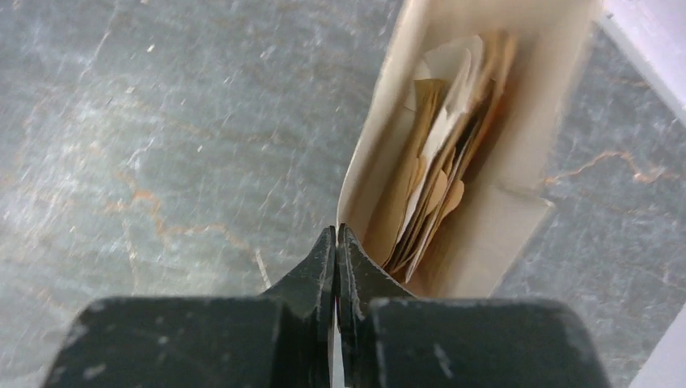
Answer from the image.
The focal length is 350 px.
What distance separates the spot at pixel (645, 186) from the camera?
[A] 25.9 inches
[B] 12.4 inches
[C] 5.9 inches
B
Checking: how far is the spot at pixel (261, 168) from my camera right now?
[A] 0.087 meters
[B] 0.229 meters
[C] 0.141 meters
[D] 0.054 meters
B
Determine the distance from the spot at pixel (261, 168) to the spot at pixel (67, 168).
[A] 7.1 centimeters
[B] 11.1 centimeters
B
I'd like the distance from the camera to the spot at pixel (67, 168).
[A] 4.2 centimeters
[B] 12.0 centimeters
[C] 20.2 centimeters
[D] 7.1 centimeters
C
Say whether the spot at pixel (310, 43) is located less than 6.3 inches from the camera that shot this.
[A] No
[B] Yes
A
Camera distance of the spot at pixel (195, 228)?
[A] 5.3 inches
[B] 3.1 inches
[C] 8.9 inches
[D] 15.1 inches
C
